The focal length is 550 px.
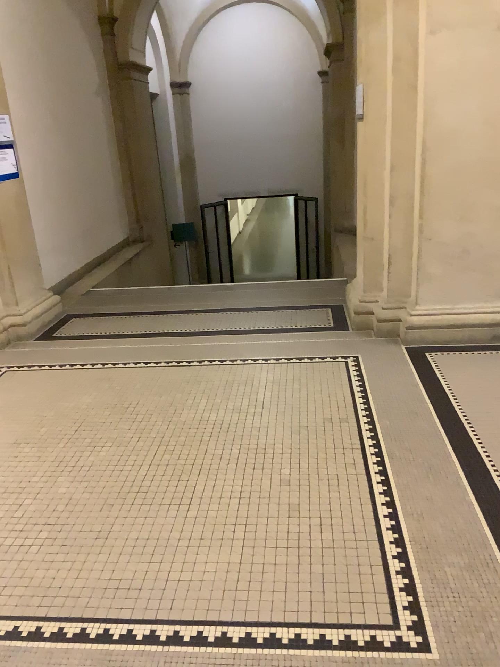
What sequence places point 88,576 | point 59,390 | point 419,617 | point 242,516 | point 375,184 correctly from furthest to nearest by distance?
point 375,184, point 59,390, point 242,516, point 88,576, point 419,617

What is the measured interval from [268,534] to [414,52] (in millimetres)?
3053

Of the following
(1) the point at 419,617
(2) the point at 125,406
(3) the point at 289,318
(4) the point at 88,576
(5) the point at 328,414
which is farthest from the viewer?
(3) the point at 289,318

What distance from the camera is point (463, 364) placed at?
3.59 meters

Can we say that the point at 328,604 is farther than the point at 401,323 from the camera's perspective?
No

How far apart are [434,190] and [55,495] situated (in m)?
3.02

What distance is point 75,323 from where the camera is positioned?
4.99 m

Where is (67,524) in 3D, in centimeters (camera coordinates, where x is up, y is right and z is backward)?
(-86, -79, -240)

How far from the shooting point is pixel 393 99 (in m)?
3.80

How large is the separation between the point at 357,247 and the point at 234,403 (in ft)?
6.10

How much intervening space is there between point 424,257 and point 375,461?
182 cm

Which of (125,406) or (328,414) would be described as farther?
(125,406)

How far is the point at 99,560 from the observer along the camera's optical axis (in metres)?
2.18

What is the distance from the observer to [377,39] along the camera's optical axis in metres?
3.78

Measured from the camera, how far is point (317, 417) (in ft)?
10.3

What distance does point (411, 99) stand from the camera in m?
3.65

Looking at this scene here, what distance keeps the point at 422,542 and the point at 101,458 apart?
1622 millimetres

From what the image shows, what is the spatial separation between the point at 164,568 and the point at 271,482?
2.19ft

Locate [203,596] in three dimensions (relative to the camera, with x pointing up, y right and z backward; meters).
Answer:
(-0.96, -0.16, -1.97)

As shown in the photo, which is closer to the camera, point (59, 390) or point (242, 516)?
point (242, 516)

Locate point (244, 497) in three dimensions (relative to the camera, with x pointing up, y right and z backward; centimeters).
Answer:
(-77, -2, -250)

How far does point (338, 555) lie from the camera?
6.95 feet

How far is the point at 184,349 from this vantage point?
14.1 ft
